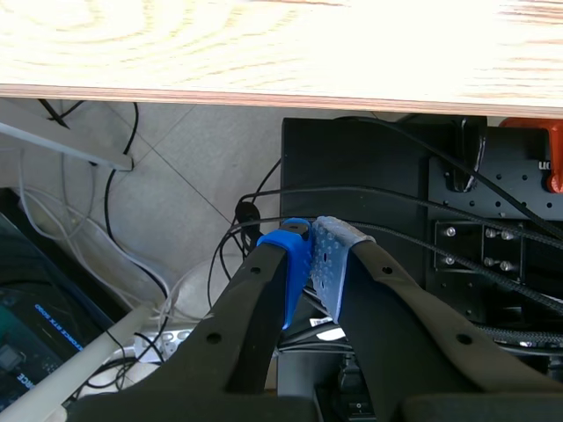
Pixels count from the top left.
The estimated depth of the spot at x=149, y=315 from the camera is 0.758 m.
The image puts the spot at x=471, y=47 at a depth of 0.142 m.
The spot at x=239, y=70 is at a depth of 0.133 m.
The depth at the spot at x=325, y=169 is 0.360 m.
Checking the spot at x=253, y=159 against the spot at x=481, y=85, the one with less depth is the spot at x=481, y=85.
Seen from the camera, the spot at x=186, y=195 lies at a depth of 0.793 m.
